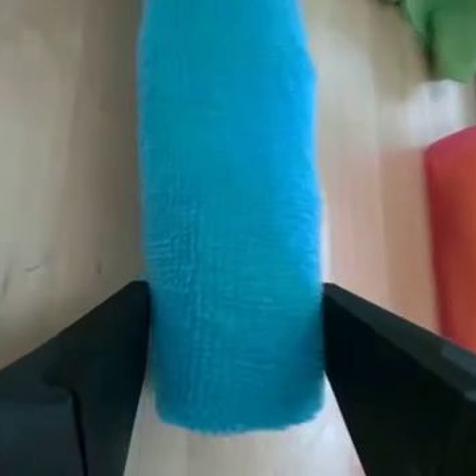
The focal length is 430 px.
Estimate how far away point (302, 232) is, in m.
0.098
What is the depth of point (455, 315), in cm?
26.2
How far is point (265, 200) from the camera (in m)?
0.097
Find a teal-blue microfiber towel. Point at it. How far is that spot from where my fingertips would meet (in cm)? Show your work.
Where the fingertips would meet: pixel (224, 305), depth ≈ 10.9 cm
Teal-blue microfiber towel: pixel (232, 210), depth ≈ 9.7 cm
Forward = object depth − fingertip depth = 9.7 − 10.9 = -1.2 cm
Right of the fingertips ≈ 0.0 cm
Down from the fingertips ≈ -2.3 cm
Distance = √(forward² + right² + down²) = √((-1.2)² + 0.0² + (-2.3)²) = 2.6 cm
